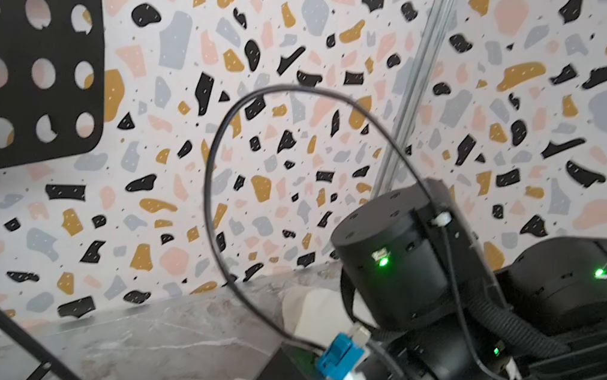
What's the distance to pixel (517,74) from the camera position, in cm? Approximately 77.8 cm.
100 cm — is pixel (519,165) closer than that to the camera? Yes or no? Yes.
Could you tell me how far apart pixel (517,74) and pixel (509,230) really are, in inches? Approximately 10.2 in.
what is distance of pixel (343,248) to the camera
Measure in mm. Approximately 223 mm.
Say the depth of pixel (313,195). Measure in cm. Approximately 85.6 cm.
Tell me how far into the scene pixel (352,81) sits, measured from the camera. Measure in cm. Approximately 80.4 cm.
